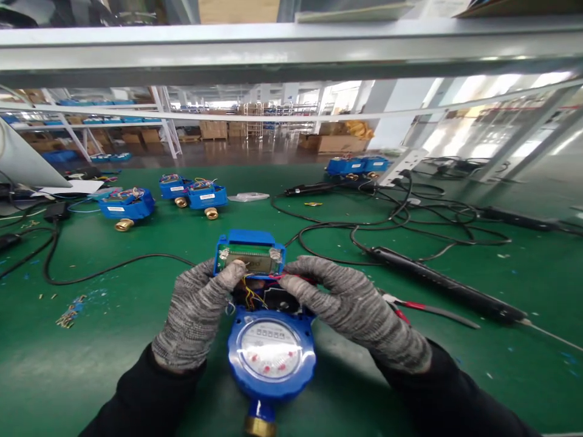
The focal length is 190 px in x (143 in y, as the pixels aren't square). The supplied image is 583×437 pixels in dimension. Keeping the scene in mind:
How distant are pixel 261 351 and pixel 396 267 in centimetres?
32.8

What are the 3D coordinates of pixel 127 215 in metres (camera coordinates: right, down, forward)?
(-0.440, -0.012, 0.416)

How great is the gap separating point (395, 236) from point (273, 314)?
1.537ft

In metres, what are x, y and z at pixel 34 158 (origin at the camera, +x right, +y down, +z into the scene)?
(-0.808, -0.256, 0.403)

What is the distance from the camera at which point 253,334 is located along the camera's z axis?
202mm

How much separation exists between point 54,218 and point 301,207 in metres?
0.82

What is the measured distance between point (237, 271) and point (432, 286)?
1.227 feet

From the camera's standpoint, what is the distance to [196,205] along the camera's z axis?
0.50 meters

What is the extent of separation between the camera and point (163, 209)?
583 mm

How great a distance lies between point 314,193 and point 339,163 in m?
0.26

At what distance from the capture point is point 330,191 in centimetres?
84.4

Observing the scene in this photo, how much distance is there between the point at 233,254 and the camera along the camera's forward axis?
0.617ft

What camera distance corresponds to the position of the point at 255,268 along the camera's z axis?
0.20m

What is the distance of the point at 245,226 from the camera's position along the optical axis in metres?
0.54

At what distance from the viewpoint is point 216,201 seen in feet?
1.71

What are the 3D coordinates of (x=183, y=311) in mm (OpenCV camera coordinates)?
(-93, 109, 147)

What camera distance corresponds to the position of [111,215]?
410 millimetres
